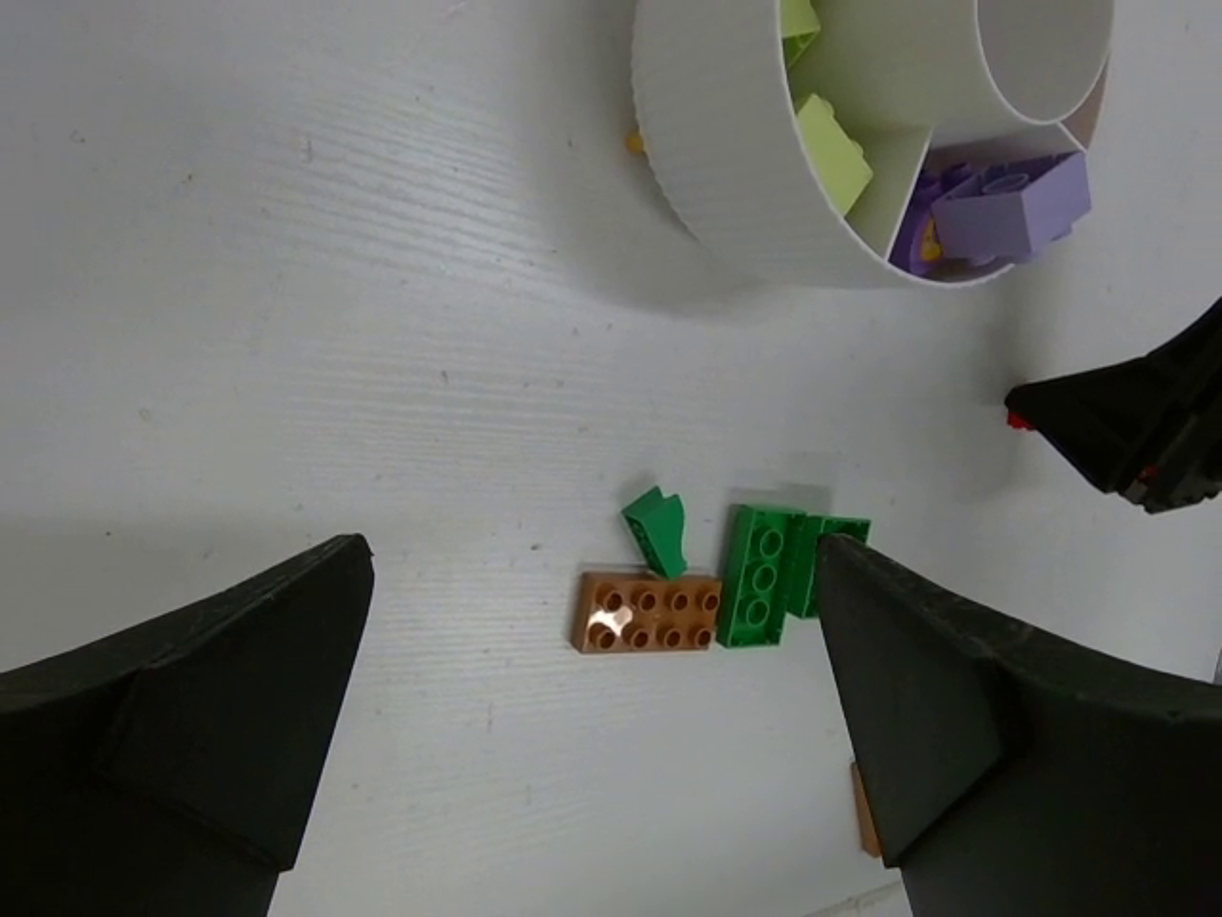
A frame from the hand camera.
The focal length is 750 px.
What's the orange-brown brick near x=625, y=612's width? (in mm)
31
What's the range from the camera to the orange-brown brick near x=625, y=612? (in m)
0.301
